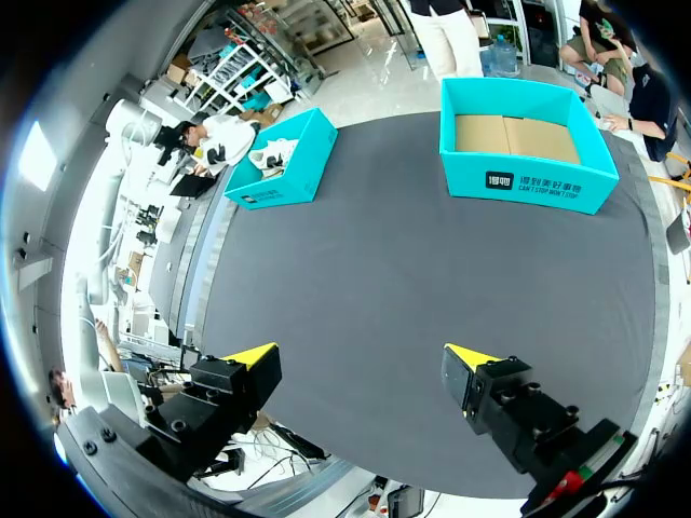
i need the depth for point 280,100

275.3 centimeters

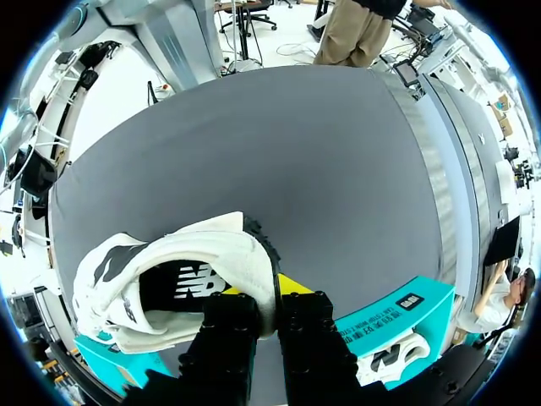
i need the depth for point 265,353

31.4 centimeters

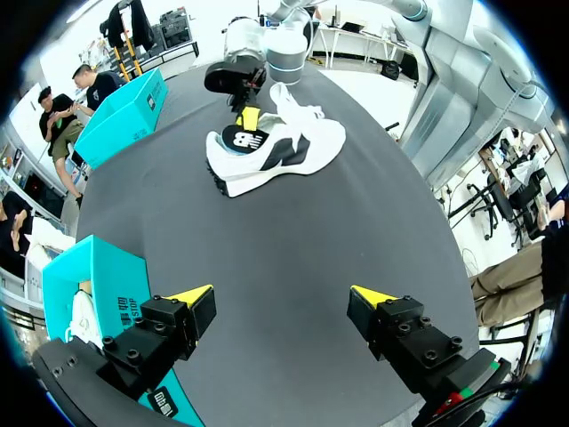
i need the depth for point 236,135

27.8 centimeters

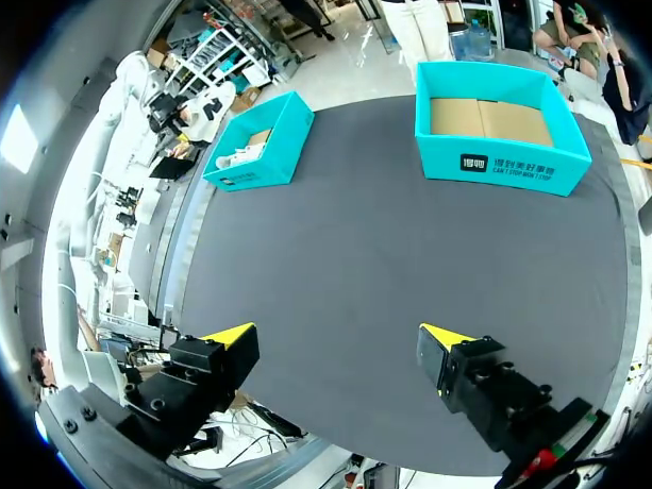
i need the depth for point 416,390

33.9 centimeters

